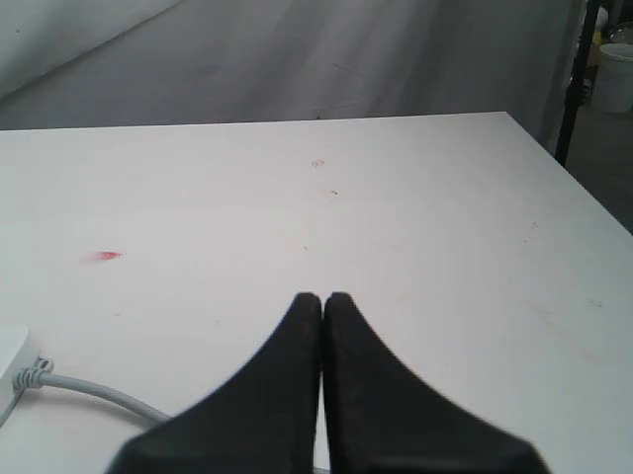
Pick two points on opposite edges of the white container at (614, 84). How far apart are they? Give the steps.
Physical span ≈ 36.9 cm
Edges: (612, 43), (612, 112)
Span in the image = 112 − 43 = 69 px
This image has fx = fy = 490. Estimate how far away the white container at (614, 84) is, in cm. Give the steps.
Depth = focal length × physical span ÷ span in the image = 490 × 36.9 ÷ 69 = 262.0 cm
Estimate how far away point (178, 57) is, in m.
0.899
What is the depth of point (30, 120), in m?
0.928
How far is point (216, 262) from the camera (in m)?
0.420
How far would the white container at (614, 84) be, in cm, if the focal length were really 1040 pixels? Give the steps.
Depth = focal length × physical span ÷ span in the image = 1040 × 36.9 ÷ 69 = 556.2 cm
